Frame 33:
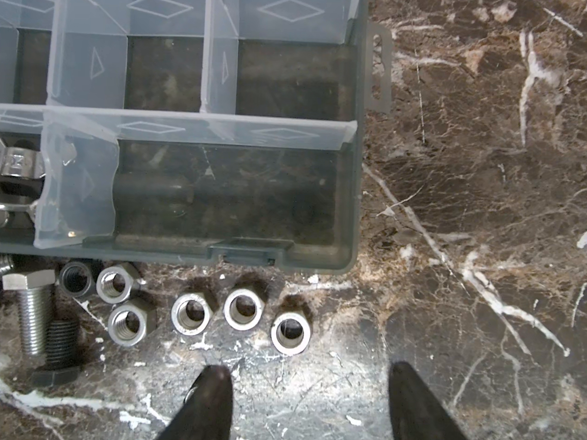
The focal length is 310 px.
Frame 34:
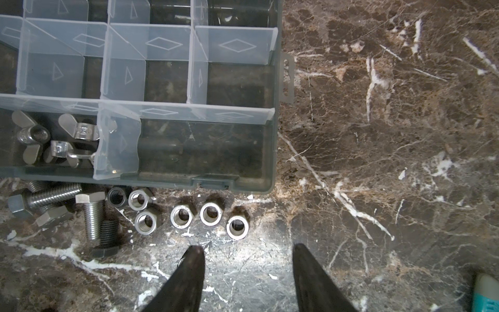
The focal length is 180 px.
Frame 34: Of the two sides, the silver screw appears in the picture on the left.
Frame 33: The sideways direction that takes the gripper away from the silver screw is right.
